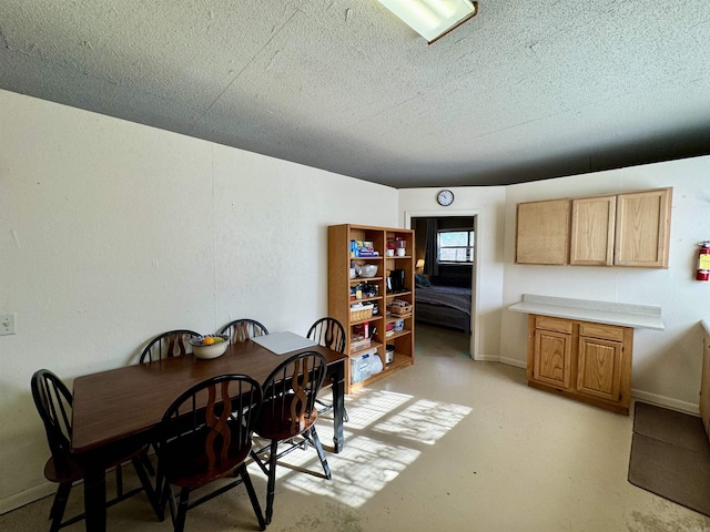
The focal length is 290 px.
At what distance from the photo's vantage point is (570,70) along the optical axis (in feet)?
5.68

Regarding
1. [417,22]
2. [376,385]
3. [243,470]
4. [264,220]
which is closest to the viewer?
[417,22]

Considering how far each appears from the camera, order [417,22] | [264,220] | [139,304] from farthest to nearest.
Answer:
1. [264,220]
2. [139,304]
3. [417,22]

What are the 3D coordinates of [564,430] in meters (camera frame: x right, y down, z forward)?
(1.76, 1.39, 2.41)

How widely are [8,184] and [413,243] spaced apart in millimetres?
3500

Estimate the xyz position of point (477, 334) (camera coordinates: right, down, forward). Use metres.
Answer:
(1.69, 0.94, 3.94)

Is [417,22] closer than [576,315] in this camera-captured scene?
Yes

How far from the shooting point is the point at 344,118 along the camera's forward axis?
7.80 feet

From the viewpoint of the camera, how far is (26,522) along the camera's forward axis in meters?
1.61

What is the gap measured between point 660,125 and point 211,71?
364 cm

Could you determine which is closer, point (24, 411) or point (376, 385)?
point (24, 411)

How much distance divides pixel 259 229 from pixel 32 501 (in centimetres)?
227

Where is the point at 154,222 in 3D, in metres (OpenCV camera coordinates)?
(-1.48, -0.32, 2.11)

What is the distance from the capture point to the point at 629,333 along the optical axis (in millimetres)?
2582

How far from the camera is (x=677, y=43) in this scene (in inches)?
59.1

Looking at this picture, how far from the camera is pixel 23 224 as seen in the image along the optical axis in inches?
66.4

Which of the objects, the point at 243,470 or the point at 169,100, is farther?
the point at 169,100

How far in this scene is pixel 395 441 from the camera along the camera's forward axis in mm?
2305

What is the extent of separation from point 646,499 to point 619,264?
1.96 metres

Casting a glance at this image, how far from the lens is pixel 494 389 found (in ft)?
10.2

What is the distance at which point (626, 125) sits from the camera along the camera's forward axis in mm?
2510

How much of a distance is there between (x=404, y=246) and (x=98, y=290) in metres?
3.08

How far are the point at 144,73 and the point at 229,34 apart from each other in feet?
2.40
